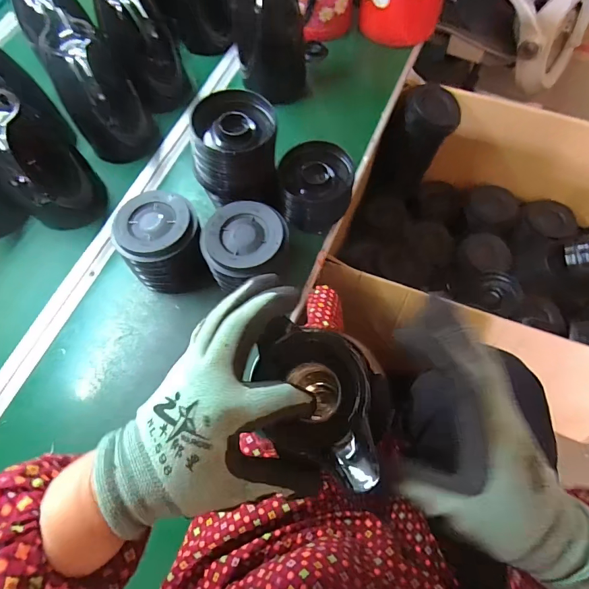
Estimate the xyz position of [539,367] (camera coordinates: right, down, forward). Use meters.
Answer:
(0.433, 0.129, 0.661)

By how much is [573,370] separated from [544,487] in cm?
55.1

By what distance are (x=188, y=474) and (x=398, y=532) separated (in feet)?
1.023

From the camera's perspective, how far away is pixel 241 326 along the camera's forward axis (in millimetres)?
237

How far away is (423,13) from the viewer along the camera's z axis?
0.753 m

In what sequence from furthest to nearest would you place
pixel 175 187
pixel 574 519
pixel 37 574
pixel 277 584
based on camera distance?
pixel 175 187 → pixel 277 584 → pixel 574 519 → pixel 37 574

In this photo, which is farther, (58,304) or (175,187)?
(175,187)

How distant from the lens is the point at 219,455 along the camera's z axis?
21.7 centimetres

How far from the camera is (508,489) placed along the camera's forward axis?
21.6 centimetres

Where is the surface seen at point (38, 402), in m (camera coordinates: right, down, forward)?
(-0.377, 0.159, 0.550)

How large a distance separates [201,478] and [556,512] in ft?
0.680

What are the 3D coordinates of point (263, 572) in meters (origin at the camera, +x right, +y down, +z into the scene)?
(-0.028, 0.252, 0.338)

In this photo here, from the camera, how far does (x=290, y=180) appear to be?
61.0cm

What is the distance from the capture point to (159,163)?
711mm

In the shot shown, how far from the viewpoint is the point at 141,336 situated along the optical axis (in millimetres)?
580

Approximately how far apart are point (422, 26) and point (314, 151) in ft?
1.411

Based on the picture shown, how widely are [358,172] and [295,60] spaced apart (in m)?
0.245

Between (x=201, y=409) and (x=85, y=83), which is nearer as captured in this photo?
(x=201, y=409)

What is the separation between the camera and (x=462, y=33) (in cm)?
122.8

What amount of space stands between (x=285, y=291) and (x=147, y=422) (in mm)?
121

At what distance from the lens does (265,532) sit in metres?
0.386

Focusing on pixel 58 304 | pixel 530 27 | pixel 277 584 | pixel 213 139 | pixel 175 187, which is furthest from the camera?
pixel 530 27

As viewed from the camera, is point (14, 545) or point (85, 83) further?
point (85, 83)
